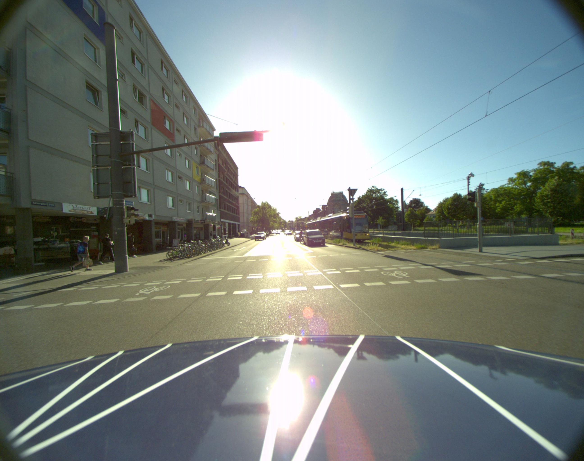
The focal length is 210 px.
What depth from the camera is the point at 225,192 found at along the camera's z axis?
144ft

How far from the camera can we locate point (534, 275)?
631 cm

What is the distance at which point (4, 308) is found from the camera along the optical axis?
18.5ft

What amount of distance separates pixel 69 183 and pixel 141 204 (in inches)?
228

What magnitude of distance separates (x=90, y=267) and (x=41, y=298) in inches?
157

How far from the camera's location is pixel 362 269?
319 inches

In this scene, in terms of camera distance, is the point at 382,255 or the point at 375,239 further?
the point at 375,239

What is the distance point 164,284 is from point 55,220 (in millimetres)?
12454

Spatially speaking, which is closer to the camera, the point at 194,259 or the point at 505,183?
the point at 194,259

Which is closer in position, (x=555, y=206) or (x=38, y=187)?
(x=38, y=187)

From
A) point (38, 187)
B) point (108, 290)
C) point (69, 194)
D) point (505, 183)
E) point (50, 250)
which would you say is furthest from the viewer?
point (505, 183)

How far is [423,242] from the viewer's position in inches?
577

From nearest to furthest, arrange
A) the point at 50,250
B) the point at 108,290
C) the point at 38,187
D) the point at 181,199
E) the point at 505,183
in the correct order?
the point at 108,290
the point at 38,187
the point at 50,250
the point at 181,199
the point at 505,183

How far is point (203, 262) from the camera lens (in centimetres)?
1331

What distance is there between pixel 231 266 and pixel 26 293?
7.07 meters

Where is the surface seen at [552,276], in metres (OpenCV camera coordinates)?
(7.60, 1.30, 6.01)

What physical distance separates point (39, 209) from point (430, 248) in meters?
21.5

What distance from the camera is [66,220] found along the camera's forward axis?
44.9 ft

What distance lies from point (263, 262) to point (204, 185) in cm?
2442

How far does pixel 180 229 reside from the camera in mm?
28857

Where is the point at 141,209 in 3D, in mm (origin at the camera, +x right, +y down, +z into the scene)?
(-12644, -1970, 17101)

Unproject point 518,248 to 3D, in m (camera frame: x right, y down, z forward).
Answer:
(12.45, 0.89, 11.34)

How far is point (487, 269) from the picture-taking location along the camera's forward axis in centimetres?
722
